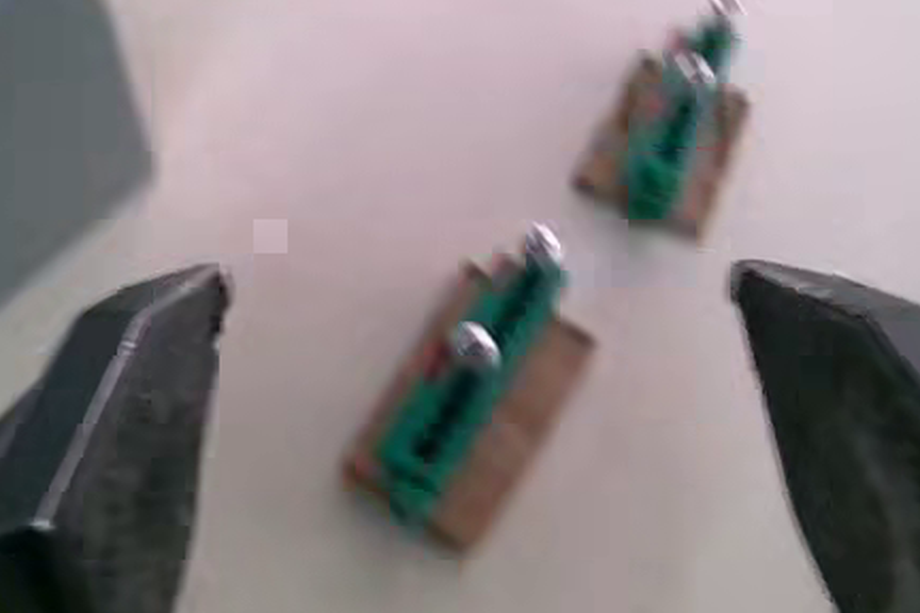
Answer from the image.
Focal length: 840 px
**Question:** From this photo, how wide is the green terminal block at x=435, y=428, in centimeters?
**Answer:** 1.2

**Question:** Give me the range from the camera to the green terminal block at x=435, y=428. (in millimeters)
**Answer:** 143

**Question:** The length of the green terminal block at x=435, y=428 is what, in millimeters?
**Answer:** 58

